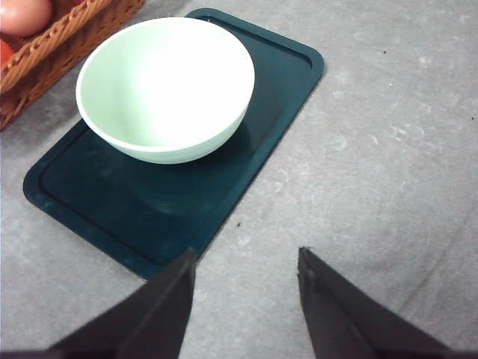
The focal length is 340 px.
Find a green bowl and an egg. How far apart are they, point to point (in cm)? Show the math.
Green bowl: pixel (165, 89), depth ≈ 31.4 cm
Egg: pixel (24, 18), depth ≈ 33.7 cm
Difference in the image plane ≈ 16.7 cm
Depth difference = 33.7 − 31.4 = 2.3 cm
Total distance = √(difference in the image plane² + depth difference²) = √(16.7² + 2.3²) = 16.9 cm
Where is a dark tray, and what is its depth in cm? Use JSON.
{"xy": [142, 211], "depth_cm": 27.1}
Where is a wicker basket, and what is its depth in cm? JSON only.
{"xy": [43, 56], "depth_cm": 26.7}
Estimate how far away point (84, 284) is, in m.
0.248
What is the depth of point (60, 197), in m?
0.277
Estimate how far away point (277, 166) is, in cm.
29.3
